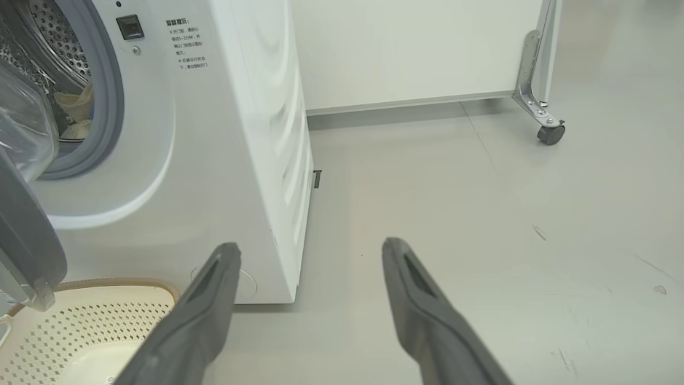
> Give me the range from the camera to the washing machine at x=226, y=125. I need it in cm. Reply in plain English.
In camera coordinates, the washing machine at x=226, y=125 has a depth of 39.2cm.
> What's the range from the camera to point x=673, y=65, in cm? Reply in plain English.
Point x=673, y=65 has a depth from the camera of 128.1cm.
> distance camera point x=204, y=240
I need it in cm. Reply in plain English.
Point x=204, y=240 lies at roughly 51.0cm from the camera.
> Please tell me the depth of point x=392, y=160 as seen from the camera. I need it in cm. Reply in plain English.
From the viewpoint of this photo, point x=392, y=160 is 98.7cm away.
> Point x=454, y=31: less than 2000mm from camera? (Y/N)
Y.
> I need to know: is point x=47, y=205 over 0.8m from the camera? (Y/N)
N.
